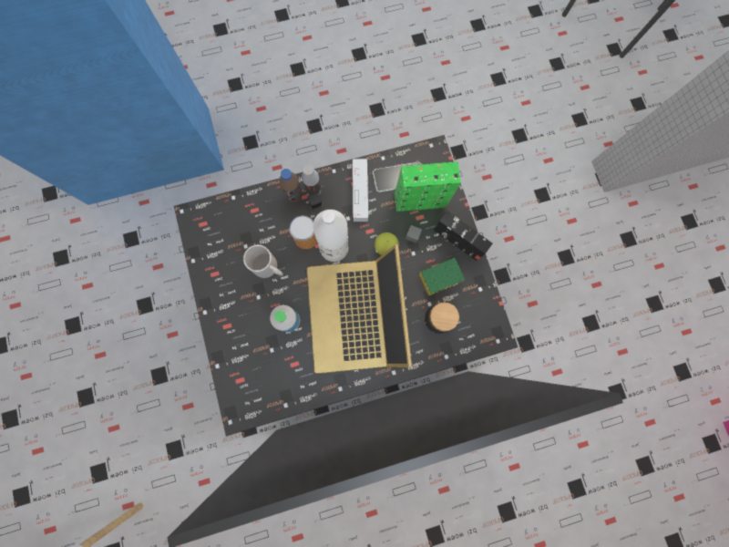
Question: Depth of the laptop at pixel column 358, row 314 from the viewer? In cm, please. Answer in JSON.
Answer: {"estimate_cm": 131}

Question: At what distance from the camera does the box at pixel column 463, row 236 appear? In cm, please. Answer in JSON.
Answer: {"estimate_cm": 128}

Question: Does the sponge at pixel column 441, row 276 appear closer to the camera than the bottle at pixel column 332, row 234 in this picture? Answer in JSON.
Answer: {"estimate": false}

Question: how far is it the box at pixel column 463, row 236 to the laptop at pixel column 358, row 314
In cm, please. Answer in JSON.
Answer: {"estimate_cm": 38}

